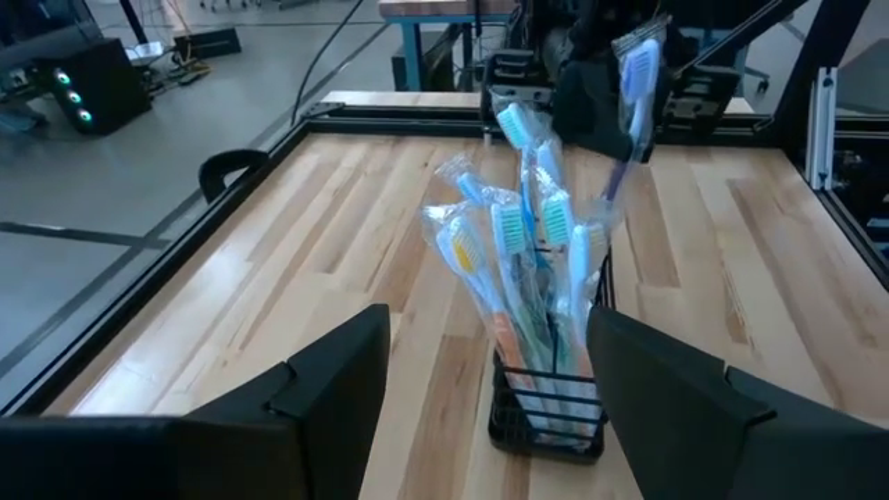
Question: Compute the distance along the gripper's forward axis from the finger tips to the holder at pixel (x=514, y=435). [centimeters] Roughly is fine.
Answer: Estimated 16 cm.

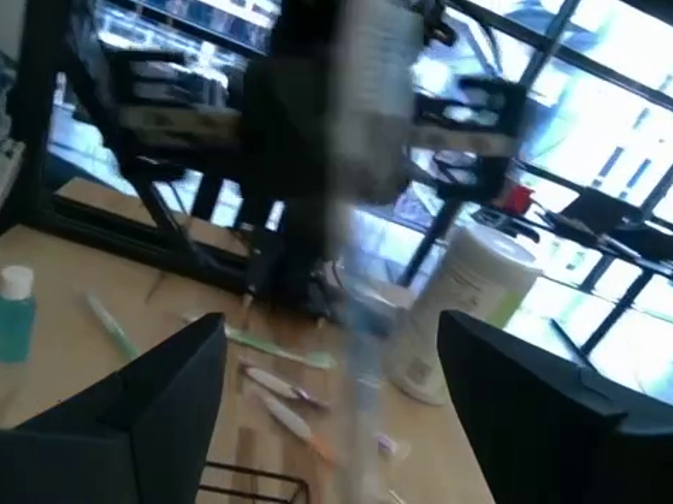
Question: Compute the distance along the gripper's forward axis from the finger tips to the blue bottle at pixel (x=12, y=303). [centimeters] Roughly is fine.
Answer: Estimated 24 cm.

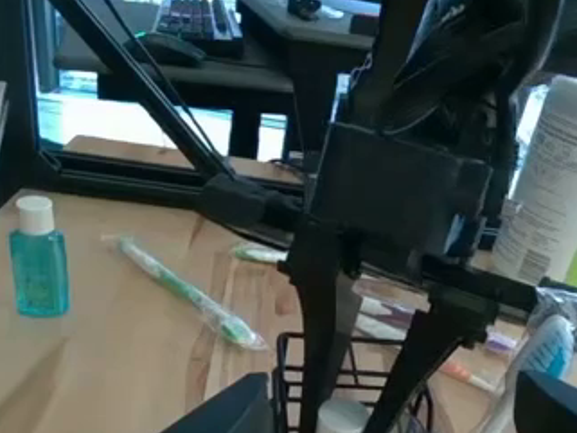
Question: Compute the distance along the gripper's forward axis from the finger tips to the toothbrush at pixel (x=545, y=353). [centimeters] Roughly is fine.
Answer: Estimated 9 cm.

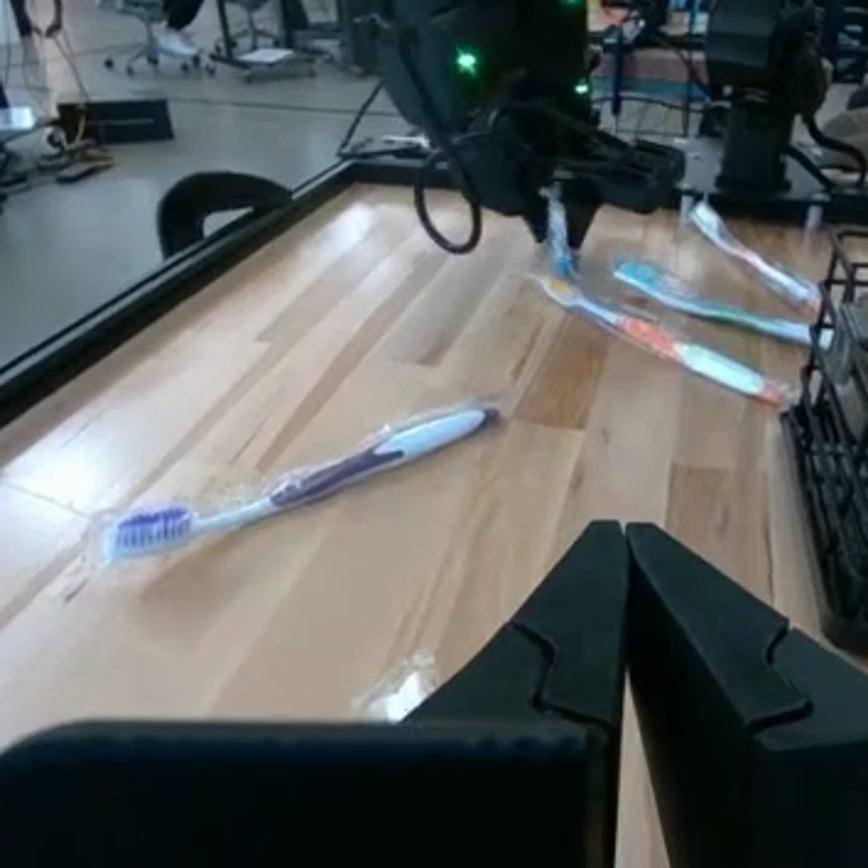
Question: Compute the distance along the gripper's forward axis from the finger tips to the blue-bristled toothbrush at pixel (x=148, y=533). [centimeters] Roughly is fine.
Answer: Estimated 17 cm.

